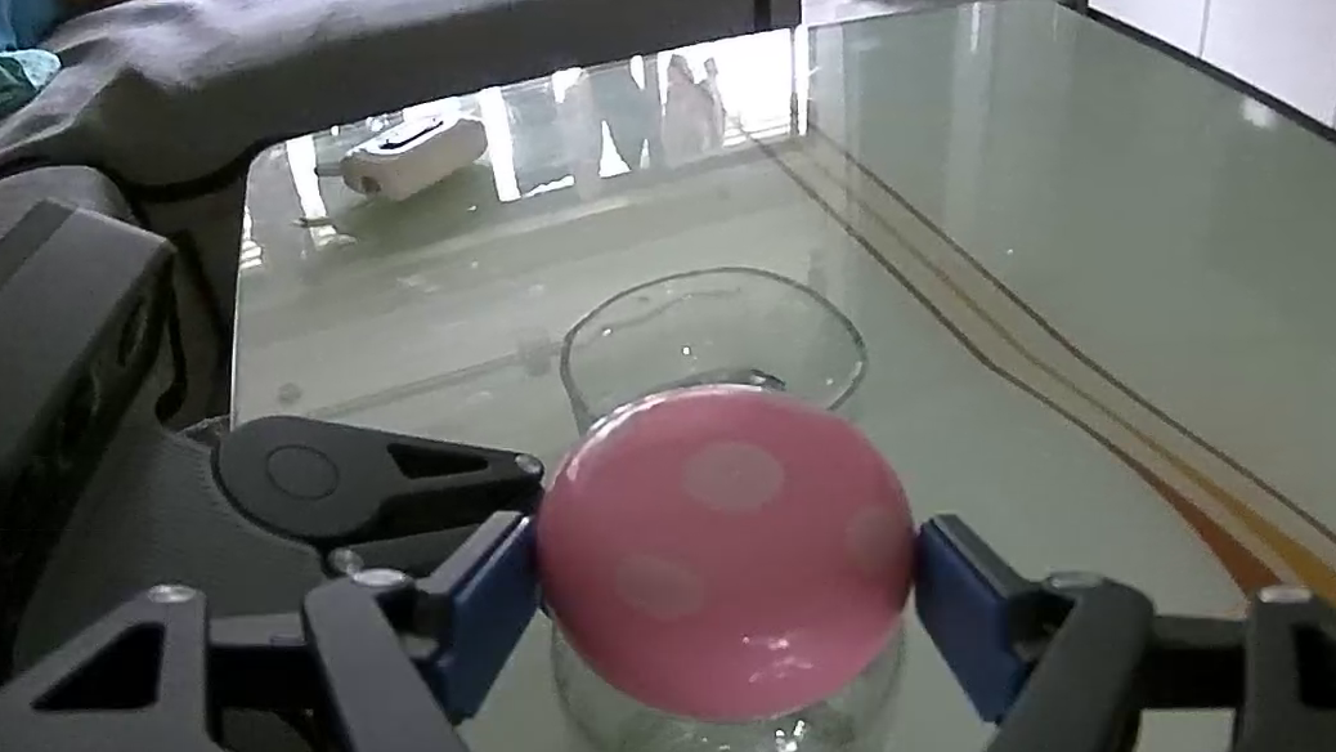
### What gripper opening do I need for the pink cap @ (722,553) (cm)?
approx. 5.0 cm

